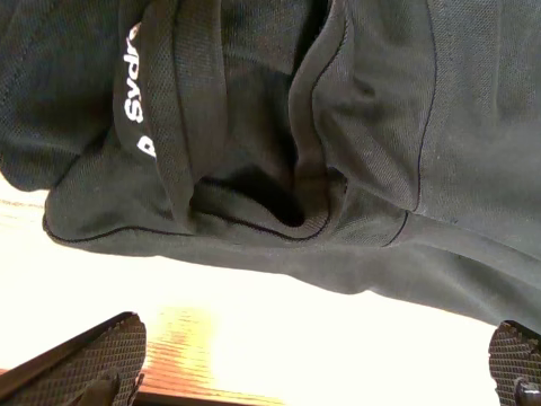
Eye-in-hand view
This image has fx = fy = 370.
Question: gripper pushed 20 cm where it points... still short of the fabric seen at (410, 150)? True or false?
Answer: false

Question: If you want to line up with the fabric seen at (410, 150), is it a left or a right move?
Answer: right

